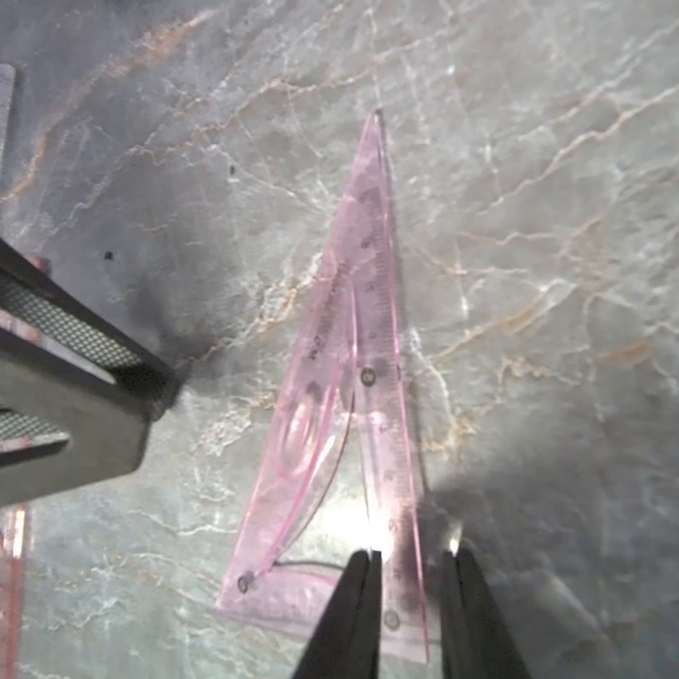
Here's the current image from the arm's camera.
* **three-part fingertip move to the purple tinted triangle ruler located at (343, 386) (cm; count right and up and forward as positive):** -1.6, +2.5, +3.2
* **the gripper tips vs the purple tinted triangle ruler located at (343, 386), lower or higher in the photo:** lower
